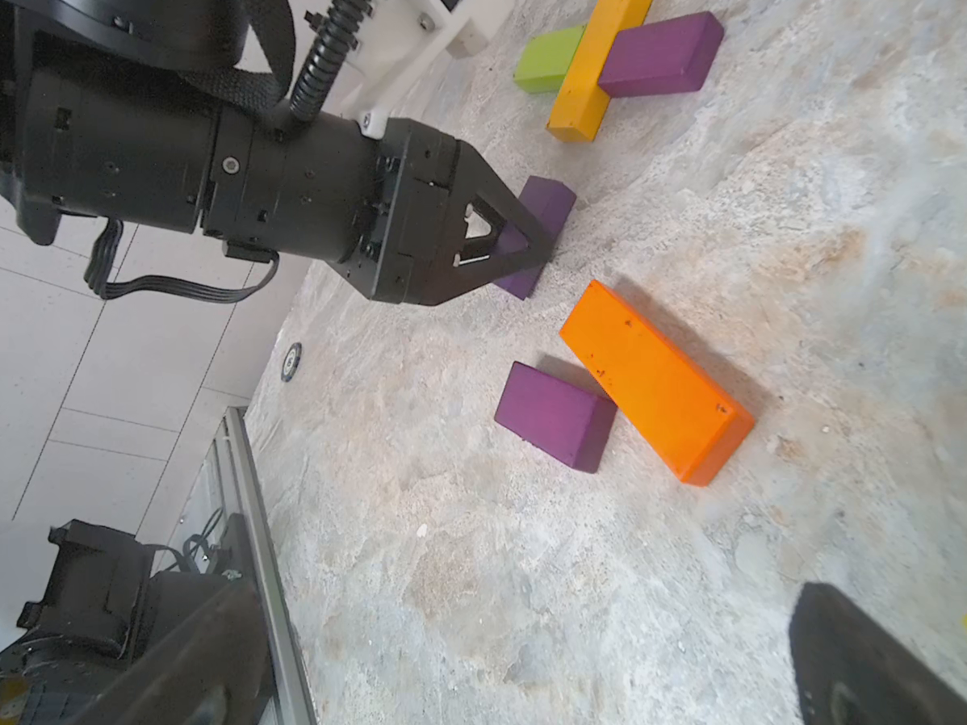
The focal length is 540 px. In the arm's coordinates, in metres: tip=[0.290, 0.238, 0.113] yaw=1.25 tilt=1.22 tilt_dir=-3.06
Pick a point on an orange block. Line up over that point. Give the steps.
Orange block: at (692, 422)
Spot straight below the gripper: (795, 635)
Offset right in the picture: about -0.012 m
Offset up in the picture: about 0.057 m
Picture right, in the arm's axes = (cos(yaw), sin(yaw)) = (cos(1.25), sin(1.25)) = (0.315, 0.949)
Picture up, in the arm's axes = (-sin(yaw), cos(yaw)) = (-0.949, 0.315)
Move = offset right * picture right + offset up * picture up = -0.012 * (0.315, 0.949) + 0.057 * (-0.949, 0.315) = (-0.058, 0.007) m
Target = tip + move = (0.290, 0.238) + (-0.058, 0.007) = (0.232, 0.245) m
Length of the move = sqrt((-0.058)^2 + 0.007^2) = 0.058 m
Lined up already (within 0.02 m)? 0.058 >= 0.02, so no
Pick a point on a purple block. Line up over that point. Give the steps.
Purple block: at (563, 419)
Spot straight below the gripper: (795, 635)
Offset right in the picture: about -0.071 m
Offset up in the picture: about 0.074 m
Picture right, in the arm's axes = (cos(yaw), sin(yaw)) = (cos(1.25), sin(1.25)) = (0.315, 0.949)
Picture up, in the arm's axes = (-sin(yaw), cos(yaw)) = (-0.949, 0.315)
Move = offset right * picture right + offset up * picture up = -0.071 * (0.315, 0.949) + 0.074 * (-0.949, 0.315) = (-0.093, -0.044) m
Target = tip + move = (0.290, 0.238) + (-0.093, -0.044) = (0.197, 0.194) m
Length of the move = sqrt((-0.093)^2 + (-0.044)^2) = 0.103 m
Lined up already (within 0.02 m)? 0.103 >= 0.02, so no
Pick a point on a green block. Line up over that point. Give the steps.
Green block: at (547, 52)
Spot straight below the gripper: (795, 635)
Offset right in the picture: about -0.068 m
Offset up in the picture: about 0.299 m
Picture right, in the arm's axes = (cos(yaw), sin(yaw)) = (cos(1.25), sin(1.25)) = (0.315, 0.949)
Picture up, in the arm's axes = (-sin(yaw), cos(yaw)) = (-0.949, 0.315)
Move = offset right * picture right + offset up * picture up = -0.068 * (0.315, 0.949) + 0.299 * (-0.949, 0.315) = (-0.305, 0.030) m
Target = tip + move = (0.290, 0.238) + (-0.305, 0.030) = (-0.015, 0.268) m
Length of the move = sqrt((-0.305)^2 + 0.030^2) = 0.306 m
Lined up already (within 0.02 m)? 0.306 >= 0.02, so no
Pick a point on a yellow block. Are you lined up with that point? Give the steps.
Yellow block: at (623, 6)
Spot straight below the gripper: (795, 635)
Offset right in the picture: about -0.009 m
Offset up in the picture: about 0.274 m
Picture right, in the arm's axes = (cos(yaw), sin(yaw)) = (cos(1.25), sin(1.25)) = (0.315, 0.949)
Picture up, in the arm's axes = (-sin(yaw), cos(yaw)) = (-0.949, 0.315)
Move = offset right * picture right + offset up * picture up = -0.009 * (0.315, 0.949) + 0.274 * (-0.949, 0.315) = (-0.263, 0.078) m
Target = tip + move = (0.290, 0.238) + (-0.263, 0.078) = (0.027, 0.316) m
Length of the move = sqrt((-0.263)^2 + 0.078^2) = 0.274 m
Lined up (within 0.02 m)? 0.274 >= 0.02, so no
